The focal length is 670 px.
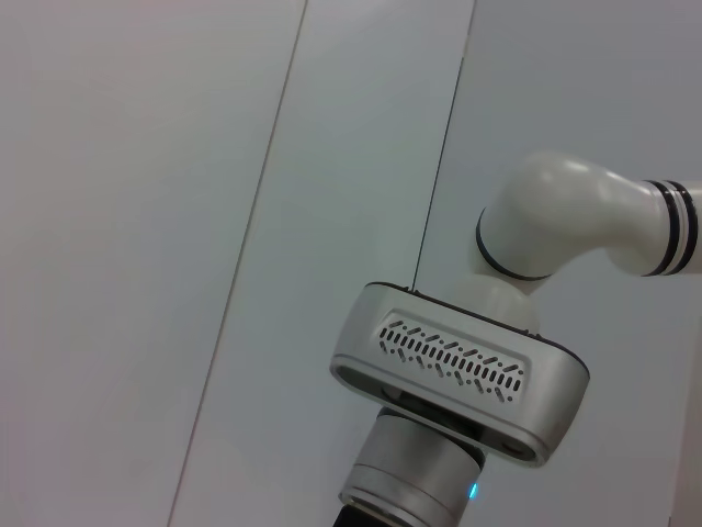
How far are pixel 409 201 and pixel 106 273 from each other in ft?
1.596

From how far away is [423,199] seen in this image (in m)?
0.966

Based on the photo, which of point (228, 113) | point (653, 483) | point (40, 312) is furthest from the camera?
point (653, 483)

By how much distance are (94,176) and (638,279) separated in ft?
2.142

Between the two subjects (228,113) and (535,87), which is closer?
(228,113)

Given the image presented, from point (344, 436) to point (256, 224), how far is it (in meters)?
0.320

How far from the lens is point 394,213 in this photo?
90.6cm

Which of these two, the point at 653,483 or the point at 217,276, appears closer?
the point at 217,276

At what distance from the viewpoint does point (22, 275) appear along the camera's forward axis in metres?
0.503

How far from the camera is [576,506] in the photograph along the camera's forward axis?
2.703 ft

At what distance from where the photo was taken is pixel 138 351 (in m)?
0.587

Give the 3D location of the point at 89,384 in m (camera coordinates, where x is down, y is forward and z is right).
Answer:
(0.097, 0.550, -0.208)

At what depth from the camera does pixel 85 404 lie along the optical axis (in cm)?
54.9

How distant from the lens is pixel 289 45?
0.715 m

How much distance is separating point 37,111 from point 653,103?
759mm

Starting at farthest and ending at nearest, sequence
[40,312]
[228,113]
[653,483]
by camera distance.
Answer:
[653,483] → [228,113] → [40,312]

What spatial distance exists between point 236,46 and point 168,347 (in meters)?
0.296

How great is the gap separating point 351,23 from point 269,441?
1.621 feet

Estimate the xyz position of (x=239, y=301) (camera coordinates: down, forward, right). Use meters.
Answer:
(0.036, 0.680, -0.106)

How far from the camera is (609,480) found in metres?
0.818

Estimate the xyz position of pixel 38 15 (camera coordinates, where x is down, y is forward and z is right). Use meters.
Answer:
(-0.185, 0.497, -0.225)

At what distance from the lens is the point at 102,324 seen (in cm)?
55.6
